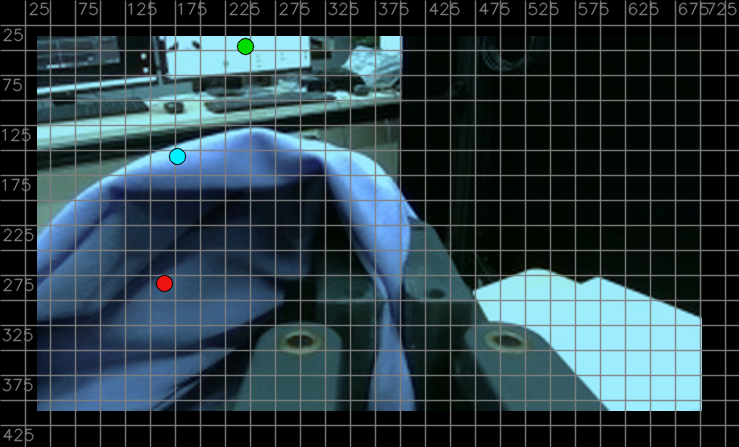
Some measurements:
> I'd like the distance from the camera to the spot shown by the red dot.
about 105mm
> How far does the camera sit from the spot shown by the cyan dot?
about 88mm
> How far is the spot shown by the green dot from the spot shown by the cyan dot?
about 2077mm
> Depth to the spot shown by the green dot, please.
about 2002mm
